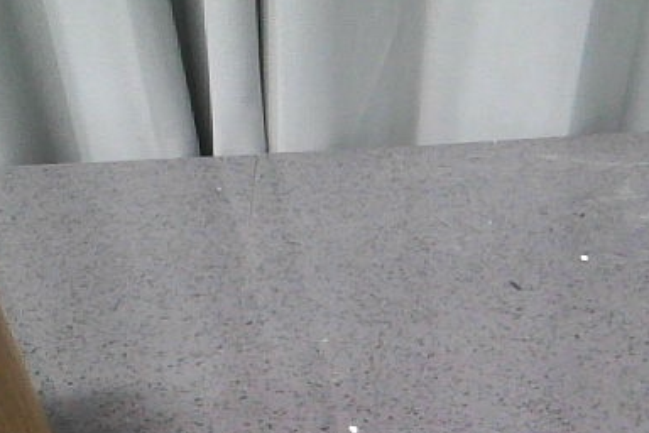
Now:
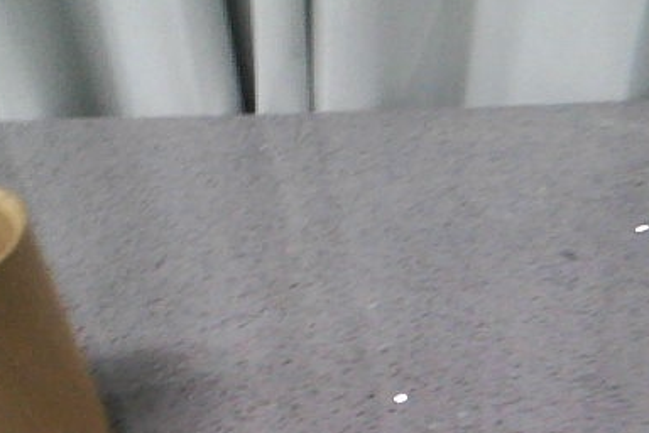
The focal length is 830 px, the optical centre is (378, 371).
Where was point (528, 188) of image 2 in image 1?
[475, 222]
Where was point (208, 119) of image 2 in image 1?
[165, 162]
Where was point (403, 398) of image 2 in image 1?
[355, 429]
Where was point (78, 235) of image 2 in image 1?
[36, 280]
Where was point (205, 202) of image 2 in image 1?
[162, 243]
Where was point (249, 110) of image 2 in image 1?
[205, 153]
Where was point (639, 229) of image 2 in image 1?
[582, 258]
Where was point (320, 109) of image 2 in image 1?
[275, 150]
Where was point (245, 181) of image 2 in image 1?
[202, 222]
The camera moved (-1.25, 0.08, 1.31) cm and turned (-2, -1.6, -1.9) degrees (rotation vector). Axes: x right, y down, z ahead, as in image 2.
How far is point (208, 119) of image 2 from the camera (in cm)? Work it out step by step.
Match in image 1: (165, 162)
Lens distortion: small
With the camera's turn undone = (165, 162) rotated by (2, 1.6, 1.9) degrees = (195, 126)
Shift in x = 195 - 208 = -13 px
Pixels from centre = 195 - 378 = -183 px
Depth = (focal length * move right - pixels from centre * move ahead) / shift = (830 * (-1.25) - (-183) * 1.31) / (-13) = (-1037.5 - (-239.73)) / (-13) = -797.77 / (-13) = 61.4 cm
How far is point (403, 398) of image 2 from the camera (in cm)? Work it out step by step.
Match in image 1: (355, 429)
Lens distortion: small
With the camera's turn undone = (355, 429) rotated by (2, 1.6, 1.9) degrees = (377, 400)
Shift in x = 377 - 403 = -26 px
Pixels from centre = 377 - 378 = -1 px
Depth = (focal length * move right - pixels from centre * move ahead) / shift = (830 * (-1.25) - (-1) * 1.31) / (-26) = (-1037.5 - (-1.31)) / (-26) = -1036.19 / (-26) = 39.9 cm
